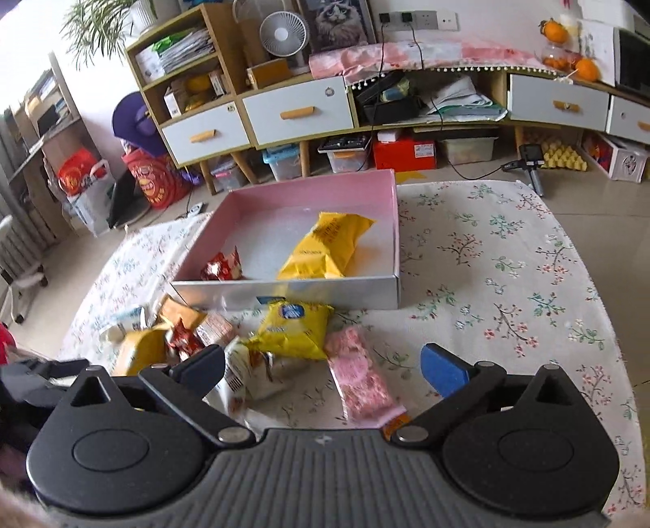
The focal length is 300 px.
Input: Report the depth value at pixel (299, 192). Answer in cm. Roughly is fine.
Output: approx. 42 cm
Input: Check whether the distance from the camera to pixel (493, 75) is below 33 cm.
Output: no
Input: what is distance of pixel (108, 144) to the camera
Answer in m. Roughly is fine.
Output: approx. 1.33 m
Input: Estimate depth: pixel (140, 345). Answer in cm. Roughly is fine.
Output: approx. 27 cm
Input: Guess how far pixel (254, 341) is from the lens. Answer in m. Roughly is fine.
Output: approx. 0.23 m
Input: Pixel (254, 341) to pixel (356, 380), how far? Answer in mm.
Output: approx. 83 mm
